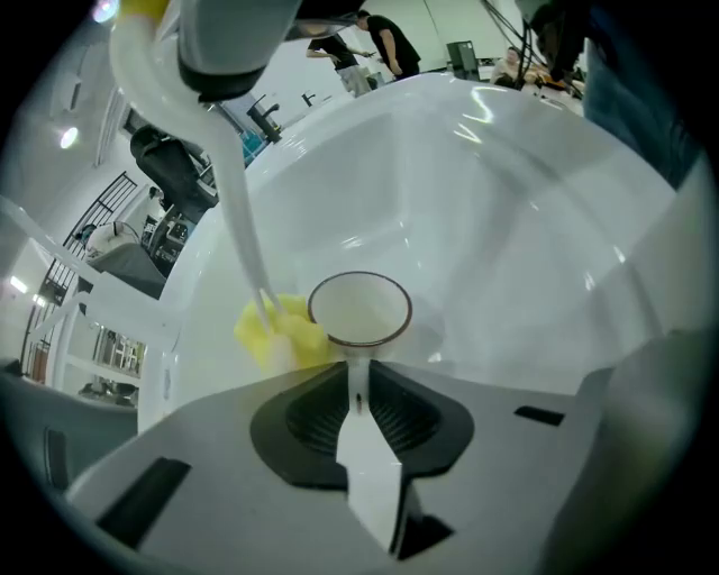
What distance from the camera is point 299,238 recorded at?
0.273 m

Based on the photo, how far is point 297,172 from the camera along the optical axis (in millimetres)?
195

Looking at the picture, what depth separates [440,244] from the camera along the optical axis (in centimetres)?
18.4

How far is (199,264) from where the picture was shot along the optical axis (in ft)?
0.614

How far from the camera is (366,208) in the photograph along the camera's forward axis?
234 mm

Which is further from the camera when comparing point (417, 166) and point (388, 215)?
point (388, 215)

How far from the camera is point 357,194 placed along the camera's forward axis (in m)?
0.220

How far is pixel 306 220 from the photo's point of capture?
0.820 ft

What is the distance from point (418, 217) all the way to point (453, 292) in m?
0.107

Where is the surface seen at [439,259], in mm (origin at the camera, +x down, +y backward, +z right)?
(-27, -191, 100)

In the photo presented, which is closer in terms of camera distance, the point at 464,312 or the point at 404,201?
the point at 464,312

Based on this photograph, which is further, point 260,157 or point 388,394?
point 260,157

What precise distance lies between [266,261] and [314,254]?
8.2 centimetres

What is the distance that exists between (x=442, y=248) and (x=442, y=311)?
0.074 m

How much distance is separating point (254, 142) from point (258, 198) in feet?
12.722

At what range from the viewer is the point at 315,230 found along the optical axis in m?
0.263

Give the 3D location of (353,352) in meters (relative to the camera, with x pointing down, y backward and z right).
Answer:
(0.048, -0.112, -0.002)
